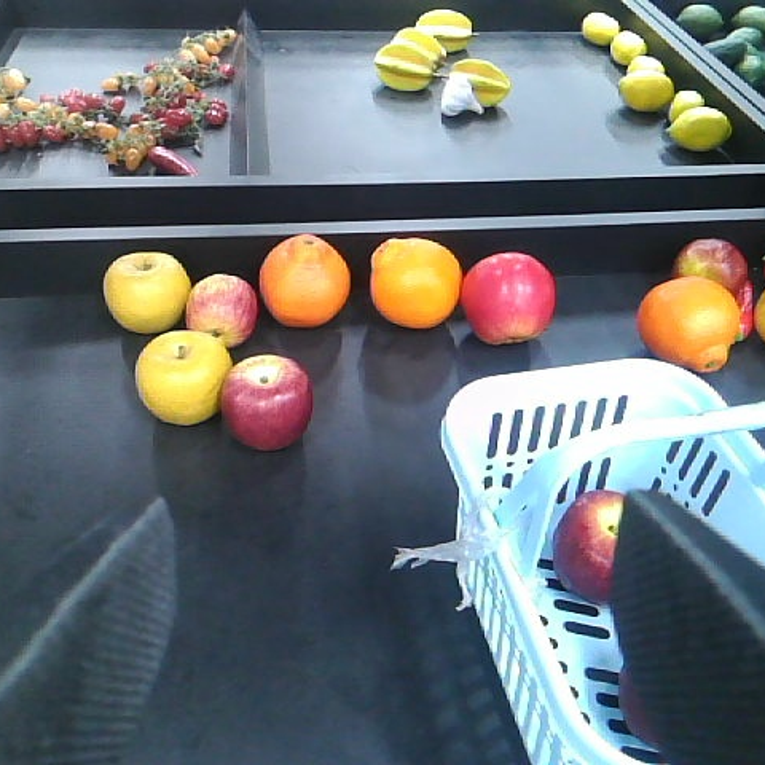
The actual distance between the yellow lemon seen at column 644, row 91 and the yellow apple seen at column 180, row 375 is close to 0.907 m.
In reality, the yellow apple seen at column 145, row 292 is 0.077 m wide.
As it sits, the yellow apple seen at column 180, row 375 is 0.065 m tall.
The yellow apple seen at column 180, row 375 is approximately 0.073 m in width.
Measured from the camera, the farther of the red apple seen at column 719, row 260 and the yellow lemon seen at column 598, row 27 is the yellow lemon.
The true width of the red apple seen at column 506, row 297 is 0.091 m.
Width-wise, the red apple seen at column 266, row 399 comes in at 0.074 m.
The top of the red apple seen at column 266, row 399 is 0.066 m above the shelf.
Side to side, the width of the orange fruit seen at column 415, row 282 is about 0.089 m.
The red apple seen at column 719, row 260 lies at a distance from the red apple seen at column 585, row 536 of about 0.414 m.
